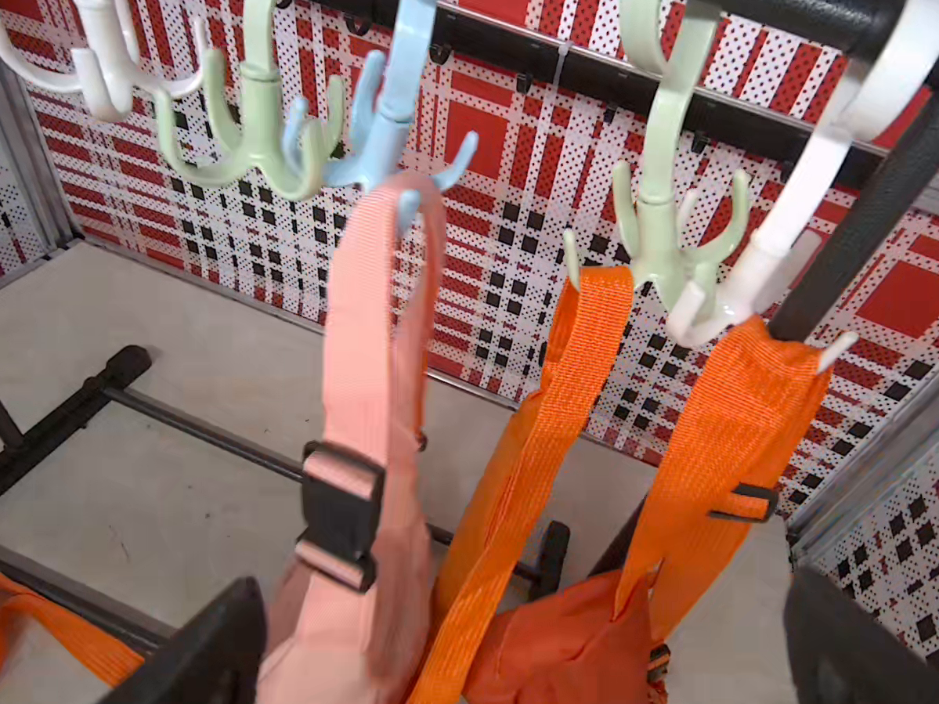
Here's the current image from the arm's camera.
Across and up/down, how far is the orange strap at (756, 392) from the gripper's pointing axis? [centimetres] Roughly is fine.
right: 10 cm / down: 3 cm
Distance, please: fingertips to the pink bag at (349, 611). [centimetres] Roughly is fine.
20 cm
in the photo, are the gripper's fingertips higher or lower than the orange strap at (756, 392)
lower
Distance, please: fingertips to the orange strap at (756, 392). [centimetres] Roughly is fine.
15 cm
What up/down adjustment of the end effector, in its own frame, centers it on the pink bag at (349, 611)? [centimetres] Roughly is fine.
down: 15 cm
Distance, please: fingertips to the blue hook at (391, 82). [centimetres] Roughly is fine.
17 cm
